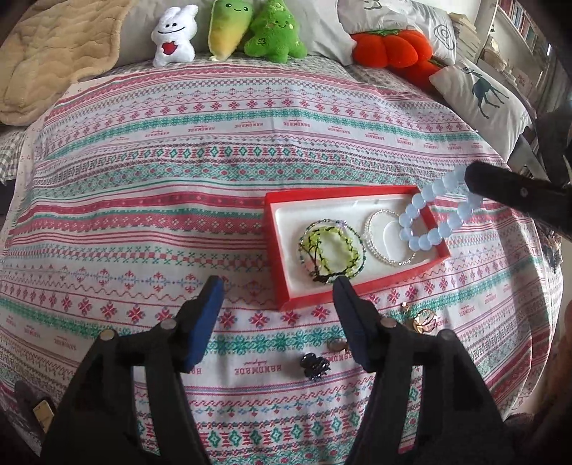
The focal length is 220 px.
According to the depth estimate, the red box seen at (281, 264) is 0.16m from the camera.
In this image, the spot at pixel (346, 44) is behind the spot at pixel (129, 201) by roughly 0.31m.
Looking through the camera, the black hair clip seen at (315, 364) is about 0.16m away.
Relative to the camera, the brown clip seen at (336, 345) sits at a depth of 0.18m.
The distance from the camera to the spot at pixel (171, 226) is 0.21m.
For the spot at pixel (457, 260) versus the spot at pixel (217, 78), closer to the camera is the spot at pixel (457, 260).
